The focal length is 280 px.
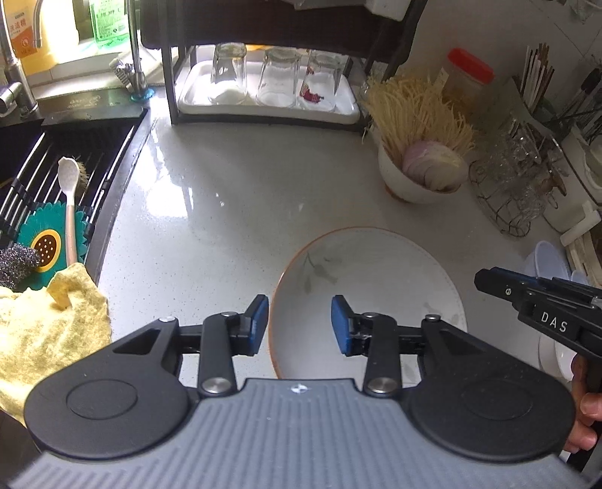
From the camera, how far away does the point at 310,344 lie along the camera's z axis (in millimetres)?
226

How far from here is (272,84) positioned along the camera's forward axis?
39.2cm

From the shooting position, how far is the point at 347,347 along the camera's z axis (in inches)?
3.99

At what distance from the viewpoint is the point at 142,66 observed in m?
0.330

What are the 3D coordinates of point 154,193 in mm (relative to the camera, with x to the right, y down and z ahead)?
(-167, -49, 289)

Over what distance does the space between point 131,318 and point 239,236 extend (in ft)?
0.451

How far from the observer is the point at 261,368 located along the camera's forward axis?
22.7 cm

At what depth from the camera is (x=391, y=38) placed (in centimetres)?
30.6

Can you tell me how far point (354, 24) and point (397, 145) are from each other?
0.173m

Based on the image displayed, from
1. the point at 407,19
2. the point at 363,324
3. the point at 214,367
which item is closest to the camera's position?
the point at 214,367

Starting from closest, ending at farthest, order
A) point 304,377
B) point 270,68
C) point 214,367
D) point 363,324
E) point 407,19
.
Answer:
point 214,367, point 363,324, point 304,377, point 407,19, point 270,68

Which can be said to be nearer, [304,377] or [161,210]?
[304,377]

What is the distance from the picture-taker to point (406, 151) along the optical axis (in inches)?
11.18

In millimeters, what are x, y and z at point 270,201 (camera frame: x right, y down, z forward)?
(-34, -39, 312)

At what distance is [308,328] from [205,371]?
6.92 inches

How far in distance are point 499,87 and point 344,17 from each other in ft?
1.231

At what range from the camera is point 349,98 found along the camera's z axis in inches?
16.10

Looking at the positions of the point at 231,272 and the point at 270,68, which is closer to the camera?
the point at 231,272

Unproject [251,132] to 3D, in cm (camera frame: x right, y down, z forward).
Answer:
(-6.7, -14.0, 36.0)

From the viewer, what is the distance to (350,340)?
0.101m

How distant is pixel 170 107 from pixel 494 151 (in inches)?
18.57

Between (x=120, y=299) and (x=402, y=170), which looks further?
(x=402, y=170)

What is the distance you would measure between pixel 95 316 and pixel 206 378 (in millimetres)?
231
